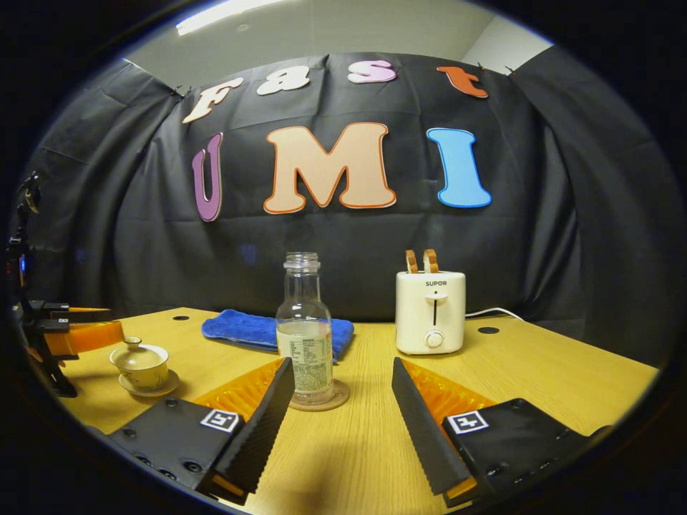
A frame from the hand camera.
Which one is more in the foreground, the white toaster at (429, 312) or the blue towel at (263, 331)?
The white toaster, I think.

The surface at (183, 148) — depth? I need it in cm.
It's roughly 73.9 cm from the lens.

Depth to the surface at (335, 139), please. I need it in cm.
Somewhere near 60.8 cm.

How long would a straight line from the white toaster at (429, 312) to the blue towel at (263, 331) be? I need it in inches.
I get 12.2 in.

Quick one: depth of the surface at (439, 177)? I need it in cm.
55.8 cm.

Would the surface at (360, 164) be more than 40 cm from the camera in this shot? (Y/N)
Y.

